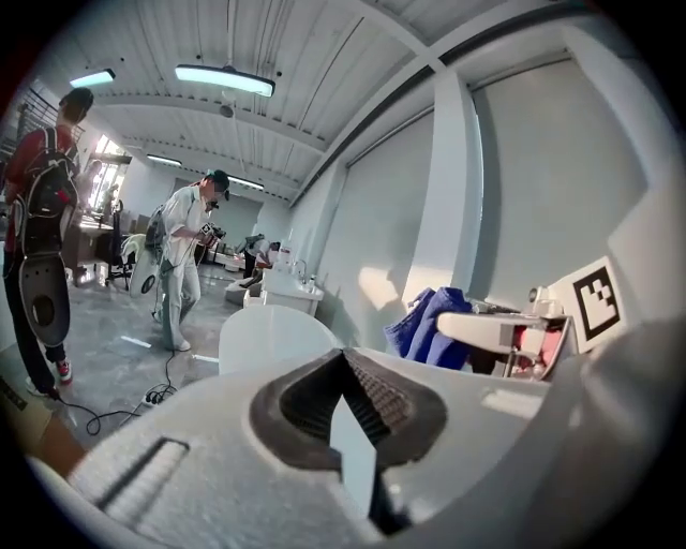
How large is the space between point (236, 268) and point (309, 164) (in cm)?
321.0

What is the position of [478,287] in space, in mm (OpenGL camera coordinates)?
(564, -70, -554)

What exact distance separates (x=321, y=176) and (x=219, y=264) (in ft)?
11.297

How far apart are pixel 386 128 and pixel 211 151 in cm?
356.6

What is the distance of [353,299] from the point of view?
1.279m

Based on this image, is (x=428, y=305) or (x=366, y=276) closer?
(x=428, y=305)

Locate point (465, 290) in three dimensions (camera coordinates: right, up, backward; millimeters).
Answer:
(523, -81, -590)

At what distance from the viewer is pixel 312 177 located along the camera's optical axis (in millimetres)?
2876

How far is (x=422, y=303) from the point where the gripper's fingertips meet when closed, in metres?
0.116

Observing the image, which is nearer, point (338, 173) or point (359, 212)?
point (359, 212)

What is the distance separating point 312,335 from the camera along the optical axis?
1056mm

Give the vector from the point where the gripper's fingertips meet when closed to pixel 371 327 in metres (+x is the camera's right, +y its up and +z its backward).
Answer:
(0.180, -0.321, -0.916)

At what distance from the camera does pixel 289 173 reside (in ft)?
10.257

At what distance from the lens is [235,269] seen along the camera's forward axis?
390.5 centimetres

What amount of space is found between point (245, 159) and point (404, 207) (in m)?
3.569

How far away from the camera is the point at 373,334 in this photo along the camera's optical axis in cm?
99.6

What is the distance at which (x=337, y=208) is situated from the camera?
2075 mm

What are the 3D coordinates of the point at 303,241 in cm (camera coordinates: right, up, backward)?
(-60.4, 45.6, -243.8)

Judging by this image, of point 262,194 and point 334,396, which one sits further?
point 262,194

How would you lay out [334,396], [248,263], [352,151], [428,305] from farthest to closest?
[248,263] → [352,151] → [428,305] → [334,396]

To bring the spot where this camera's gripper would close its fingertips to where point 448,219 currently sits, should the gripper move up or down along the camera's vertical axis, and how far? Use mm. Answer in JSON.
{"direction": "up", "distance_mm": 266}

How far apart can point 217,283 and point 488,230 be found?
13.495 ft

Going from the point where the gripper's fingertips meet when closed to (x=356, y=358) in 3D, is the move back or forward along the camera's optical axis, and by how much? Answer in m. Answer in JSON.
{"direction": "back", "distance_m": 0.020}

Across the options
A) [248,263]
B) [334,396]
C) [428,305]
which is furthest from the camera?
[248,263]

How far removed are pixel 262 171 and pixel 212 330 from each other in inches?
130.62

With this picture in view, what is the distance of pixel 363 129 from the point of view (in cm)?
152.1

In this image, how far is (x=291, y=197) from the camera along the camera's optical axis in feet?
12.189
